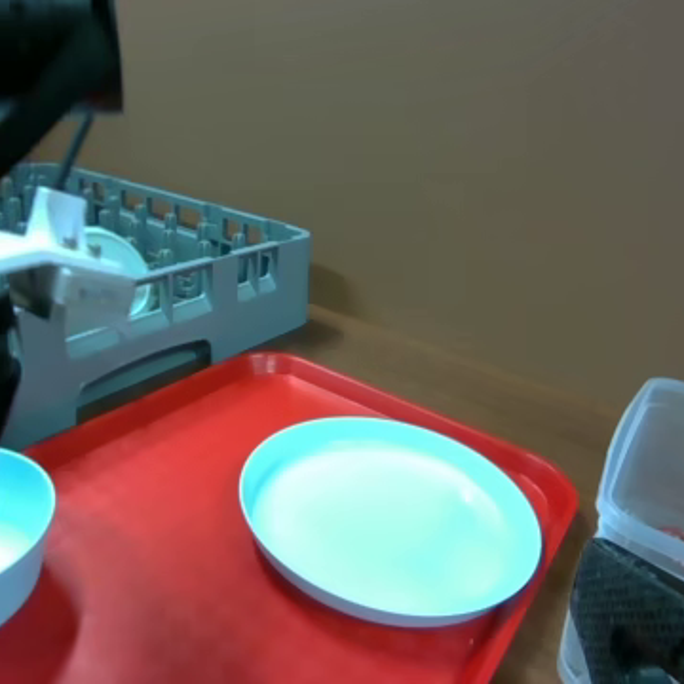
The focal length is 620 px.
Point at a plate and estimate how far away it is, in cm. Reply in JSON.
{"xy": [394, 525], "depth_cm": 38.5}
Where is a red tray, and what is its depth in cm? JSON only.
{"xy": [162, 605], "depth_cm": 31.8}
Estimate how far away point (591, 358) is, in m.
0.576
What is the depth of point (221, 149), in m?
0.774
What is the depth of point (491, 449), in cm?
46.1
